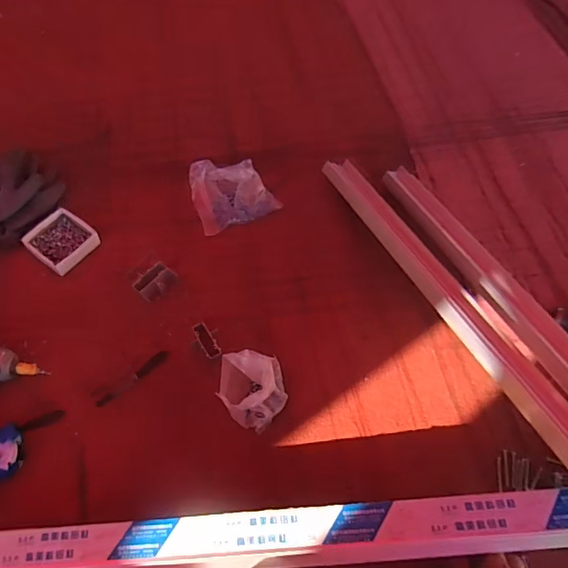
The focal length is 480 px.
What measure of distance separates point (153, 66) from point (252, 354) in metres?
0.786

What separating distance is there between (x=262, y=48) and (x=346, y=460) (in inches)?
39.41

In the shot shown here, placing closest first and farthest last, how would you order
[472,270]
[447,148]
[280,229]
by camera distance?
[472,270] → [280,229] → [447,148]

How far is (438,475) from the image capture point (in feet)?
2.251

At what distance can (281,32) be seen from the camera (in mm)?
1253

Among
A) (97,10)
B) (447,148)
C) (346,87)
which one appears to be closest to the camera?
(447,148)

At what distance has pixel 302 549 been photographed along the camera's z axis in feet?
1.761

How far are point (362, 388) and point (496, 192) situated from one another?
509mm

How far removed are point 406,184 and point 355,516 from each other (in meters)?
0.607

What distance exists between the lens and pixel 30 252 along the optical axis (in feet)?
2.667

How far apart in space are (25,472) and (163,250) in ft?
1.419

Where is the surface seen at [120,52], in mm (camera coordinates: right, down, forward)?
(-393, -547, 1130)

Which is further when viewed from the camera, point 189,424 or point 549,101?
point 549,101

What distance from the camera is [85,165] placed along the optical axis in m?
0.945

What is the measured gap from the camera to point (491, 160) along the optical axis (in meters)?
1.044

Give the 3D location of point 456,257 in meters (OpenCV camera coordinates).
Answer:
(0.265, -0.039, 0.801)

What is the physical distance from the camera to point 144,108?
1051 millimetres

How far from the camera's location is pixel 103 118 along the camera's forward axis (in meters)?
1.013

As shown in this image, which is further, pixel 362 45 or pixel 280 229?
pixel 362 45

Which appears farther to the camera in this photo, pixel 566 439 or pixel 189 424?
pixel 189 424

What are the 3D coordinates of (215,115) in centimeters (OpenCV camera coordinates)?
(-16.0, -37.2, 107.7)

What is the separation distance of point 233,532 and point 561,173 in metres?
0.939

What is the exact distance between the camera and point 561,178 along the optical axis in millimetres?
1044
